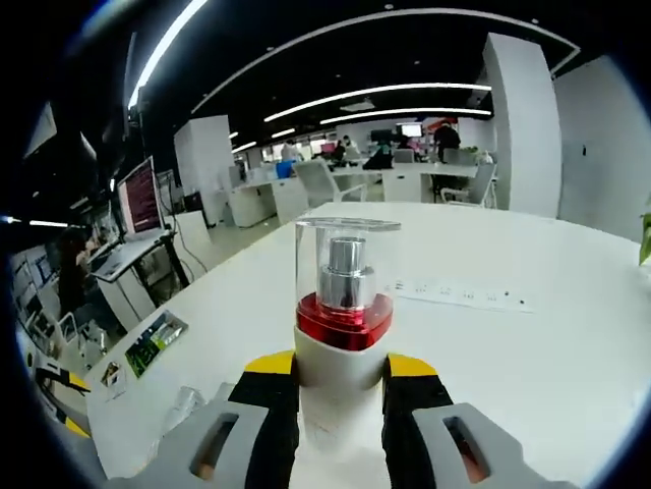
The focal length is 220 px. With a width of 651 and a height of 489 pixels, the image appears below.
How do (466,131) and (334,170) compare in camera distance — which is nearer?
(334,170)

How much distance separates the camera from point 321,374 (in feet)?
0.276

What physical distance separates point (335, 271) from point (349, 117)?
590.9cm

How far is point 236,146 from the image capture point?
15.391 ft

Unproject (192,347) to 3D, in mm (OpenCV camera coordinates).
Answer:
(-241, 152, 270)

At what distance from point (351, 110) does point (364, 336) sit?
5913mm

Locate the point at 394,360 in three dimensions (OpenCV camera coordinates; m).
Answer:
(0.026, 0.050, 0.092)

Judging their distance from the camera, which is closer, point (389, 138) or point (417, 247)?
point (417, 247)

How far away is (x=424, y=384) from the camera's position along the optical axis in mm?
71

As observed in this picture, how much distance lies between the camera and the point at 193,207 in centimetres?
366.8

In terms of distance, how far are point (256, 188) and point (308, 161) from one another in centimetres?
215.0

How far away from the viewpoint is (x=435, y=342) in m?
0.243

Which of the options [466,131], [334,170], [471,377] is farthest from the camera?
[466,131]

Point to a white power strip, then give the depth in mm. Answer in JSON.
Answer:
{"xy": [463, 295], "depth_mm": 310}

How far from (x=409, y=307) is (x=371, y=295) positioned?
0.253 meters

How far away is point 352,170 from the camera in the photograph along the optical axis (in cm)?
242.7

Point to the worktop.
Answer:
(529, 346)

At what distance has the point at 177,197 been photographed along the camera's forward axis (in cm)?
388.0

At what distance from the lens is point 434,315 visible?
0.288 metres
